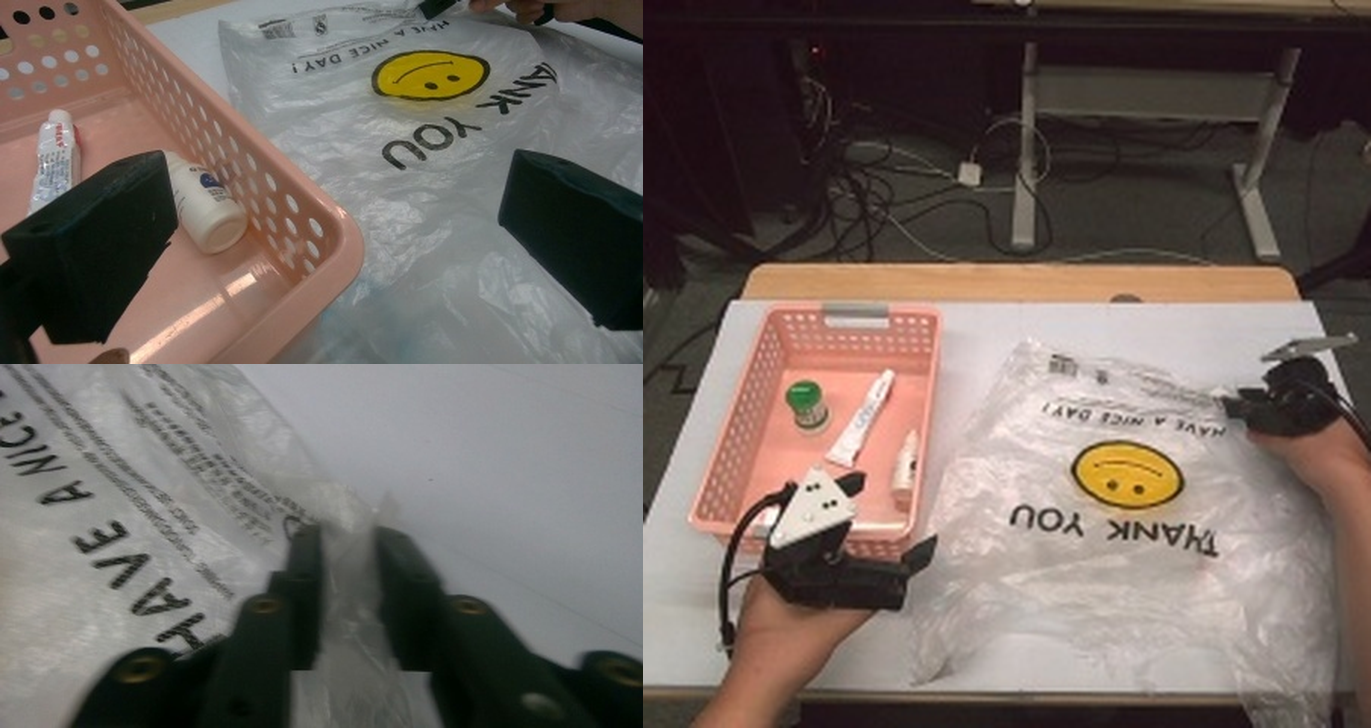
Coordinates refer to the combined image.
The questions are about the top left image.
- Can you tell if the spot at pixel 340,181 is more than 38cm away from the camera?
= No
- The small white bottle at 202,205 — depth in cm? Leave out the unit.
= 17.7
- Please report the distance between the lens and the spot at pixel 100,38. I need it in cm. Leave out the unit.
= 25.9
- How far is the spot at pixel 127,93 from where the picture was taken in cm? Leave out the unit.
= 28.5
